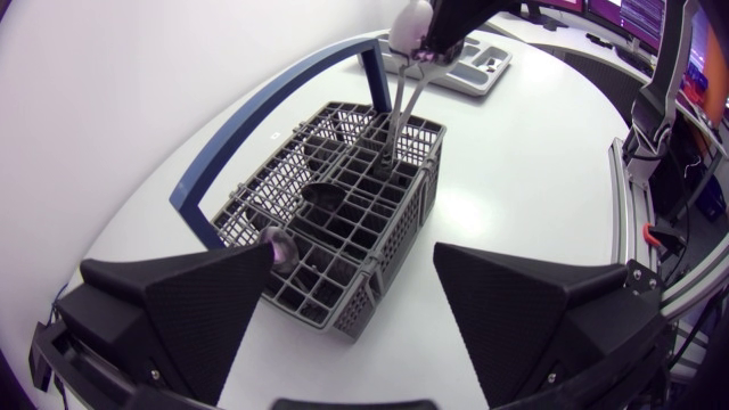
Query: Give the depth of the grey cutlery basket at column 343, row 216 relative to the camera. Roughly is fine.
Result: 0.20m
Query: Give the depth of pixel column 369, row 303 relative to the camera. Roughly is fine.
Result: 0.22m
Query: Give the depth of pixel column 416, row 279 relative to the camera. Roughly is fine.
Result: 0.27m
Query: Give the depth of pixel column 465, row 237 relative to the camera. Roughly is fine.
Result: 0.29m
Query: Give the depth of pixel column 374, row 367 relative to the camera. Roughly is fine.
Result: 0.21m
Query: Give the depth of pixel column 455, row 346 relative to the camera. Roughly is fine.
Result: 0.21m
